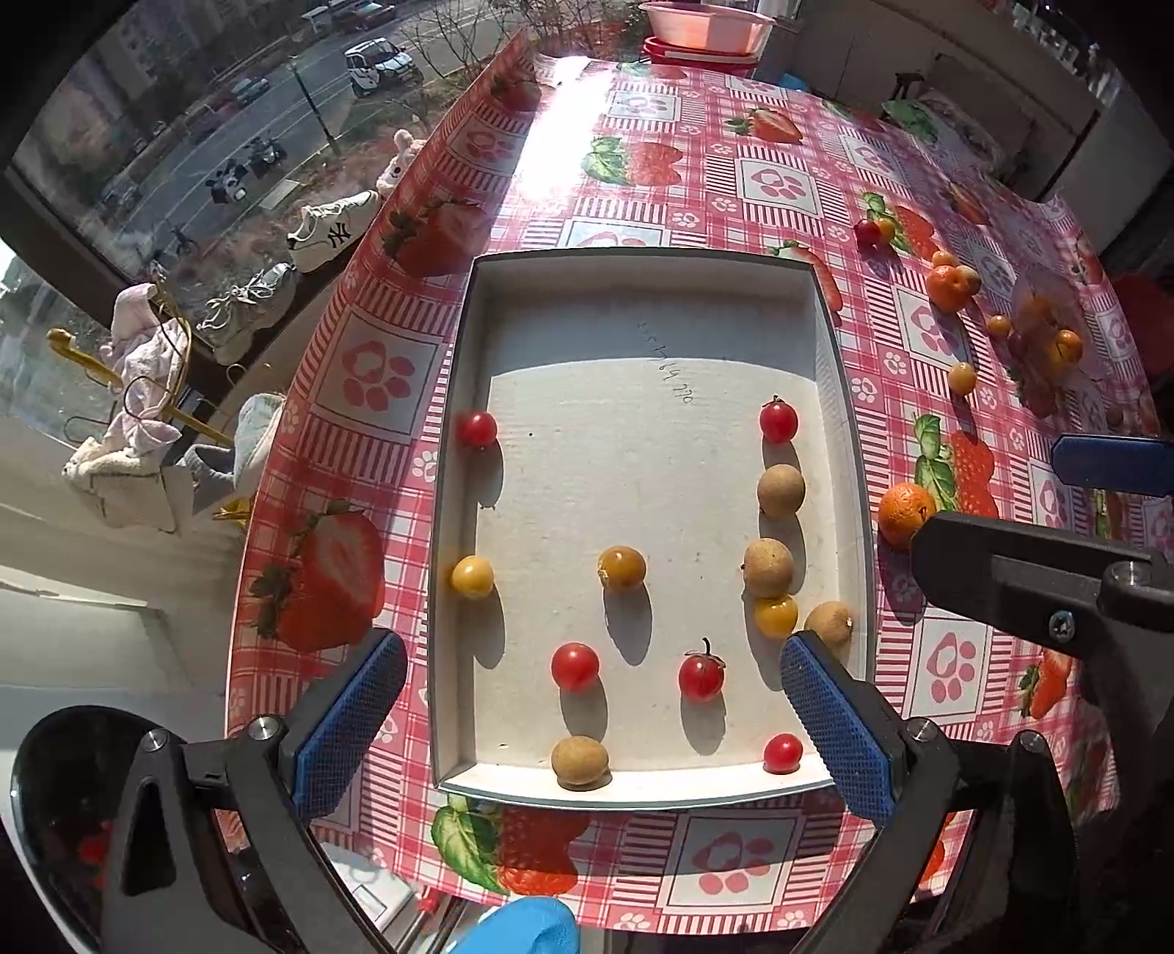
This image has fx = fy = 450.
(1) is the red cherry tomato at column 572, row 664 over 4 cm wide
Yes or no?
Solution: no
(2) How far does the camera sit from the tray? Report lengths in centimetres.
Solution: 24.5
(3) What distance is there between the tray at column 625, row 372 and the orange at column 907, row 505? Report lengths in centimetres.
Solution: 17.2
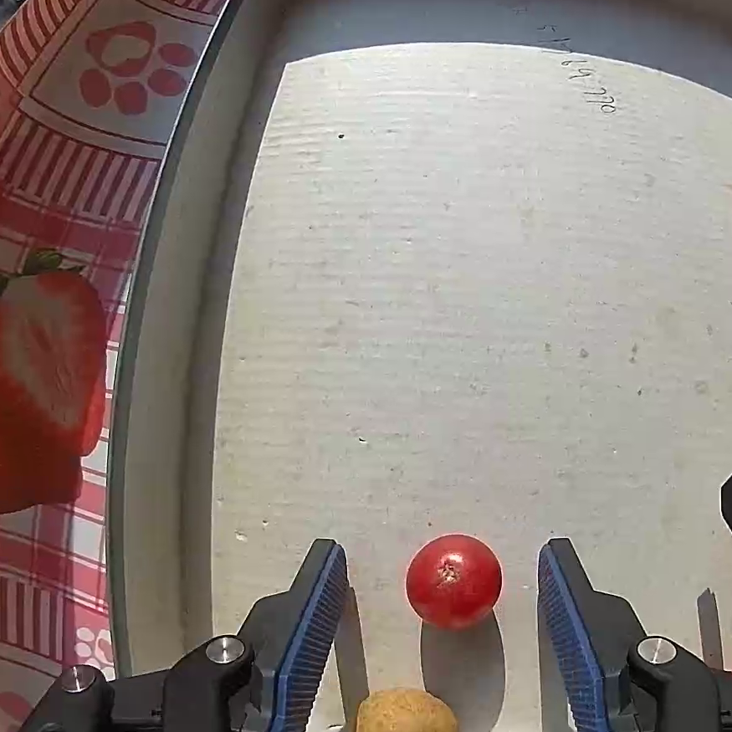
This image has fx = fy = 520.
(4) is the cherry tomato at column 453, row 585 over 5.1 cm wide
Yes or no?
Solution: no
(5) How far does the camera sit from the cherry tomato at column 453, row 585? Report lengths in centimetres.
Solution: 10.7
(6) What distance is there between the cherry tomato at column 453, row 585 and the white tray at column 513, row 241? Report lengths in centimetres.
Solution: 9.2
